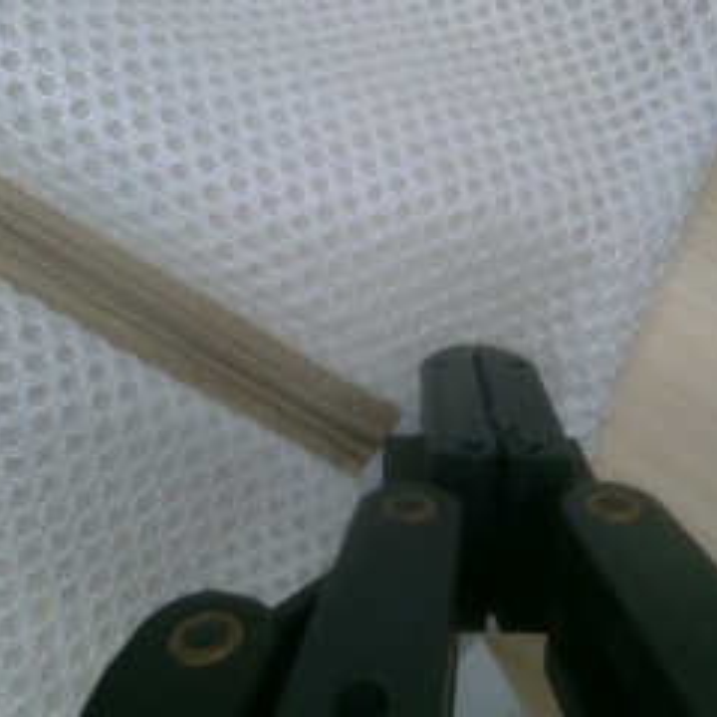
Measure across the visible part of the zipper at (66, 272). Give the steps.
True size ≈ 1.3 cm
Endpoints: (49, 303), (92, 231)
Size in the image = √((92 − 49)² + (303 − 231)²) = 84 px
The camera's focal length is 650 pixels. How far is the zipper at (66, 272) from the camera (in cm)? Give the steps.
Depth = focal length × true size ÷ size in the image = 650 × 1.3 ÷ 84 = 10.1 cm
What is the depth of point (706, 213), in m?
0.138
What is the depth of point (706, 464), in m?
0.138
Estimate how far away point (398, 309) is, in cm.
10.2
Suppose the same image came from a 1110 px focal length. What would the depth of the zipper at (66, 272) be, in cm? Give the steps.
Depth = focal length × true size ÷ size in the image = 1110 × 1.3 ÷ 84 = 17.2 cm
